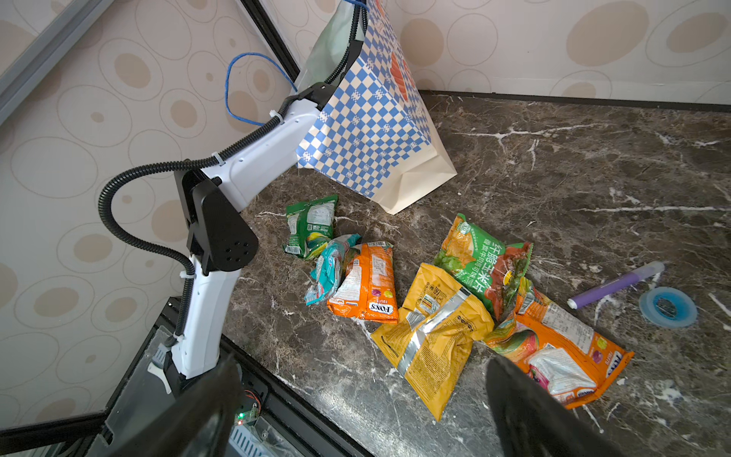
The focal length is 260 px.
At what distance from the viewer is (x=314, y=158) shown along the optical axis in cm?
35.1

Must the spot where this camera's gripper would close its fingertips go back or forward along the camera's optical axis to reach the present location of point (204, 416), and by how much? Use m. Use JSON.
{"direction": "back", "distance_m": 0.019}

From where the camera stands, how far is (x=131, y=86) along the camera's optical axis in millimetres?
527

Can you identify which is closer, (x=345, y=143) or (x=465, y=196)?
(x=345, y=143)

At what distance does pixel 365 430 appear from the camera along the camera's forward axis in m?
0.43

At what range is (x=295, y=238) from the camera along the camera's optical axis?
0.56 m

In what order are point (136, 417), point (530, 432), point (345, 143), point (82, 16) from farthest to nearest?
point (136, 417) > point (82, 16) > point (345, 143) > point (530, 432)

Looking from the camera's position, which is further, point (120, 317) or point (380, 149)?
point (120, 317)

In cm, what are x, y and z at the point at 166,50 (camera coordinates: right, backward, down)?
(-43.4, -56.0, -36.0)

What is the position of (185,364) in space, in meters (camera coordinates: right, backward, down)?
(-0.278, -0.398, 0.200)

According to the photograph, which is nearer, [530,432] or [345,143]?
[530,432]

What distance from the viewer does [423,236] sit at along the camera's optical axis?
0.52 meters

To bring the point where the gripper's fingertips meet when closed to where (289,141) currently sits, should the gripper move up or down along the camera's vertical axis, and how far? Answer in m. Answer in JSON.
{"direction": "up", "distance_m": 0.155}

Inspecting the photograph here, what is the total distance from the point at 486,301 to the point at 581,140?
0.35 m

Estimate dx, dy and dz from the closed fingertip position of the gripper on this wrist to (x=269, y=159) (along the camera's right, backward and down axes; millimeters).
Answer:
(-124, -239, -133)

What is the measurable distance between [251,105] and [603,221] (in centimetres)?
87.3

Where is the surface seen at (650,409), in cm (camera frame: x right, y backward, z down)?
(37.2, -33.1, 22.2)

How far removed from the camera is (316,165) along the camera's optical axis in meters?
0.36

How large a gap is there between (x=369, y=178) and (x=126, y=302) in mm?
662

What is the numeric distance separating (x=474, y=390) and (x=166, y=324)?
739mm

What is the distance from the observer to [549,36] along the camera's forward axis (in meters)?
0.48

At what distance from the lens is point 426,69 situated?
0.65 meters

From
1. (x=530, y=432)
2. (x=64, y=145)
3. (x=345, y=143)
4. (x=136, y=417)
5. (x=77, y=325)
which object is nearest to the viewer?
(x=530, y=432)

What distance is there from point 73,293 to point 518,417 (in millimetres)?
794

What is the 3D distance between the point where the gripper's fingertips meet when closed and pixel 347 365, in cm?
42.8

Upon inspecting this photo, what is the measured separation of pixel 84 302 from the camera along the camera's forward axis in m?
0.55

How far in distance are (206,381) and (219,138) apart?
769mm
